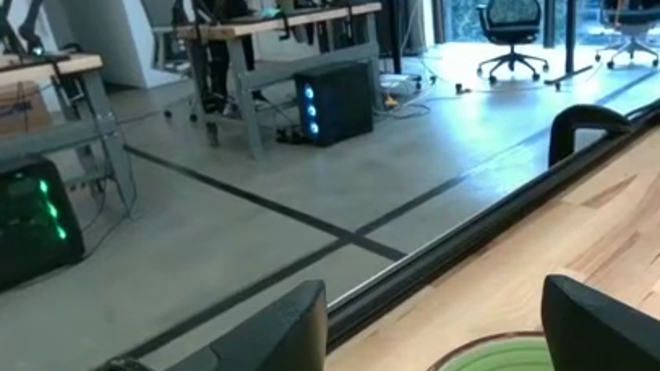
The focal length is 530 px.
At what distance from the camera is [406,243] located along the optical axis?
2205mm

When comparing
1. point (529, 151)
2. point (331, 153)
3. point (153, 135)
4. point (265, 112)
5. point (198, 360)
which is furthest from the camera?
point (153, 135)

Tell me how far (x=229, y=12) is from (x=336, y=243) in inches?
80.91

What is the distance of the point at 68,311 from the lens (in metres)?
2.144

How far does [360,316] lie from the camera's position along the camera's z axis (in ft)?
1.252

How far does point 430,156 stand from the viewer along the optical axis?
319.2 centimetres

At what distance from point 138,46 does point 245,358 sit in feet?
19.875

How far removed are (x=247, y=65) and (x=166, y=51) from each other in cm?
164.2

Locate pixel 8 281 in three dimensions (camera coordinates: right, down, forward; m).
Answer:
(-1.382, 0.418, 2.392)

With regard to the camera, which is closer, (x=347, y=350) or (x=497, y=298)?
(x=347, y=350)

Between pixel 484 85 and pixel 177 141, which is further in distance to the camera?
pixel 484 85

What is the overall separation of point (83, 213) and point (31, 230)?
64.0 cm

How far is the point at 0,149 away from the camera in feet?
7.928

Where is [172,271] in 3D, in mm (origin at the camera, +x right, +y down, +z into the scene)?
(-665, 371, 2307)

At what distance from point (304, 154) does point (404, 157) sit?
0.697 metres

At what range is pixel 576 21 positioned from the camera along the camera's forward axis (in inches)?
175.91

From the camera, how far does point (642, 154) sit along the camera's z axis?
23.96 inches

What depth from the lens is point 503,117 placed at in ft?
12.185

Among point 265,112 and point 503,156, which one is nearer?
point 503,156

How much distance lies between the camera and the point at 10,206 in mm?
2358

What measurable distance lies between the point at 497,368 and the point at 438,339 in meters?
0.167

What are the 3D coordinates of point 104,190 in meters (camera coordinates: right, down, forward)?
(-1.282, 0.033, 3.152)

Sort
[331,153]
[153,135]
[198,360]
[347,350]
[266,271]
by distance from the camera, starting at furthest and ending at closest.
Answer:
[153,135]
[331,153]
[266,271]
[347,350]
[198,360]
